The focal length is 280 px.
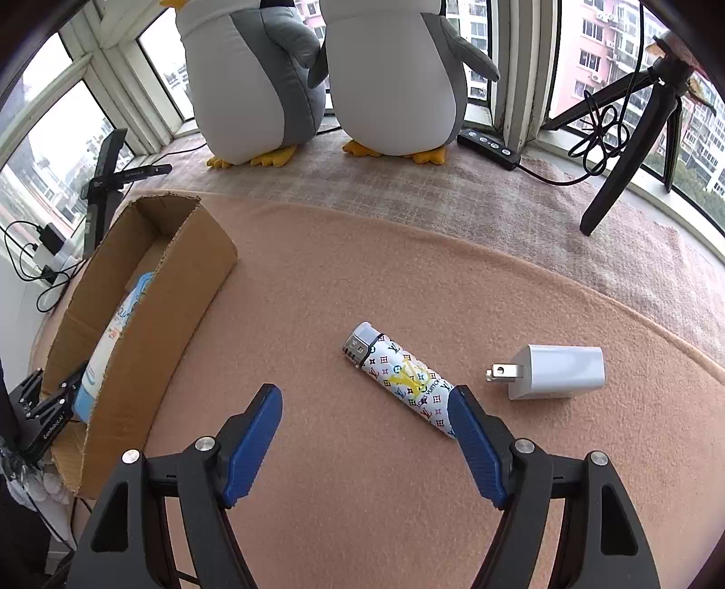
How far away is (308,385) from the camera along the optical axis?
16.1 cm

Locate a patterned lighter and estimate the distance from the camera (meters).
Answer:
[401,378], 0.142 meters

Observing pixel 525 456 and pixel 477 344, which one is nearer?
pixel 525 456

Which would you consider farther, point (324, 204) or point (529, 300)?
point (324, 204)

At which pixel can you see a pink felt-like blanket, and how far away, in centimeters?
(363, 281), 18.4 centimeters

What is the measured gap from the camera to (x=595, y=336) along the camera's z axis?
0.137 meters

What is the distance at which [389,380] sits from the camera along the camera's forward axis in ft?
0.473

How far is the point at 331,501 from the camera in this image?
12.9 cm

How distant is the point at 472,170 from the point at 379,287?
0.152 meters

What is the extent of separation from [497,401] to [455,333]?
0.047m

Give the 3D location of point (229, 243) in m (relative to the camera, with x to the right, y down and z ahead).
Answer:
(-0.106, -0.056, 0.198)

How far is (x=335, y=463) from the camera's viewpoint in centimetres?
13.9

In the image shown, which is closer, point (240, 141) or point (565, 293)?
point (565, 293)

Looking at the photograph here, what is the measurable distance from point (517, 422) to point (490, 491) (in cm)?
8.4

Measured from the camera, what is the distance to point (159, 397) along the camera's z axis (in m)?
0.168

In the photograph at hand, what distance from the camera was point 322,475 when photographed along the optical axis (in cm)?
13.7

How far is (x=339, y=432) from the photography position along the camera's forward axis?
0.146 metres

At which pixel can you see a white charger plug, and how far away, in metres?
[558, 372], 0.105 metres

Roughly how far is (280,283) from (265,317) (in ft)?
0.091

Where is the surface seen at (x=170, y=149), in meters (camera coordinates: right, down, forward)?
(-0.425, -0.362, 0.422)
